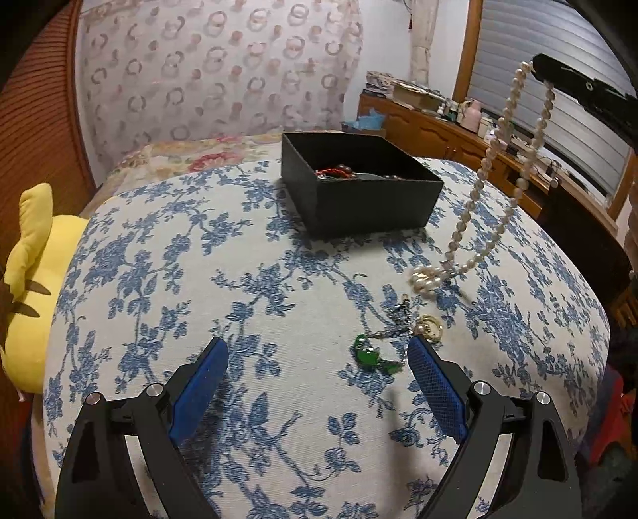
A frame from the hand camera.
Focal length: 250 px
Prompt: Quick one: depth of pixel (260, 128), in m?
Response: around 1.77 meters

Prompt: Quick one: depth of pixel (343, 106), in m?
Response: around 1.85 meters

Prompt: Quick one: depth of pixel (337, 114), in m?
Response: around 1.88 meters

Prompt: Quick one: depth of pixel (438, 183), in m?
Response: around 0.19 meters

